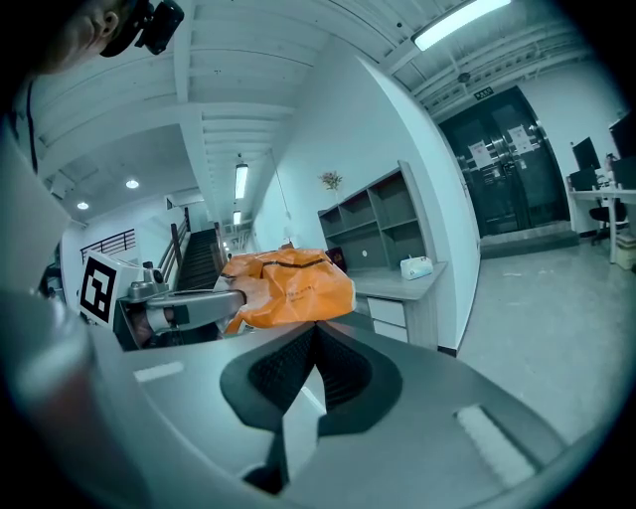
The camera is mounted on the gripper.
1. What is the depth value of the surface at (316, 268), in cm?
Roughly 17.9 cm from the viewpoint.
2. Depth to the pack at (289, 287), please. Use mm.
I'd say 151 mm.
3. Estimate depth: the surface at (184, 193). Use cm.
About 384.5 cm from the camera.
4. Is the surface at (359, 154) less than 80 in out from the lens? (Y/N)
Y.
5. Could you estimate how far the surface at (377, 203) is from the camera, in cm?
88.7 cm from the camera.
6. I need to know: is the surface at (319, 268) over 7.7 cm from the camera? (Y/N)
Y.
